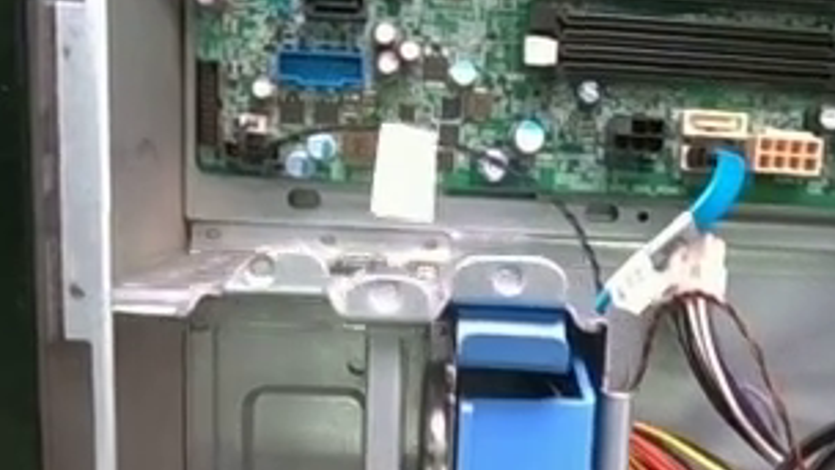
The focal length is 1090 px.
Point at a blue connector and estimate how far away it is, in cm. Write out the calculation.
Pixel: (300, 70)
Edge pixels: (276, 70), (366, 70)
Size in pixels = 366 - 276 = 90 px
Real size ≈ 2.4 cm
Depth = focal length · real size / size in pixels = 1090 · 2.4 / 90 = 29.1 cm
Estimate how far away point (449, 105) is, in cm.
29.4
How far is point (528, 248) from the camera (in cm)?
30.6
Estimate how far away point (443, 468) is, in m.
0.177
